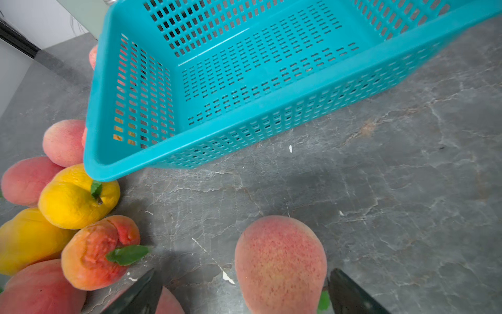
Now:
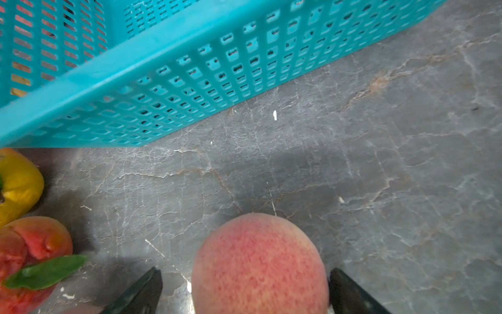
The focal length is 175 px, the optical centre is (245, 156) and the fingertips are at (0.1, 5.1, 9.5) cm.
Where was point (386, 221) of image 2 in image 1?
[375, 230]
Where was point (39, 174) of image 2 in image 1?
[118, 186]
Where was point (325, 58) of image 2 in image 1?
[327, 110]
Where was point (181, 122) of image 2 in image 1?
[223, 152]
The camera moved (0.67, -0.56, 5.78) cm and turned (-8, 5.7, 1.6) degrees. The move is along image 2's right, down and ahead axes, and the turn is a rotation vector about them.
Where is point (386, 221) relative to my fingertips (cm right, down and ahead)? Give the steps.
In image 1: (375, 230)
Lens distortion: small
With the camera's turn undone = (375, 230) rotated by (8, -5.7, -1.6) degrees = (346, 196)
Disparity in x = 346 − 386 = -40 px
Pixels from centre = 346 − 245 = 101 px
Depth = (focal length × move right − pixels from centre × move ahead) ÷ disparity = (175 × 0.67 − 101 × 5.78) ÷ (-40) = (117.25 − 583.78) ÷ (-40) = -466.53 ÷ (-40) = 11.7 cm
Right of the camera ≈ 9.4 cm
Down from the camera ≈ 4.1 cm
From the fingertips = (right, down, depth) − fingertips = (9.4, 4.1, 11.7) − (0.1, 5.1, 9.5) = (9.3, -1.0, 2.2) cm
Between the fingers? no
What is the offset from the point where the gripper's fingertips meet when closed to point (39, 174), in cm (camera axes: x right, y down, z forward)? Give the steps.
In image 1: (118, 186)
Lens distortion: small
With the camera's turn undone = (118, 186) rotated by (8, -5.7, -1.6) degrees = (92, 167)
Disparity in x = 92 − 39 = 53 px
Pixels from centre = 92 − 245 = -153 px
Depth = (focal length × move right − pixels from centre × move ahead) ÷ disparity = (175 × 0.67 − (-153) × 5.78) ÷ 53 = (117.25 − (-884.34)) ÷ 53 = 1001.59 ÷ 53 = 18.9 cm
Right of the camera ≈ -22.3 cm
Down from the camera ≈ 1.8 cm
From the fingertips = (right, down, depth) − fingertips = (-22.3, 1.8, 18.9) − (0.1, 5.1, 9.5) = (-22.4, -3.3, 9.4) cm
Between the fingers? no
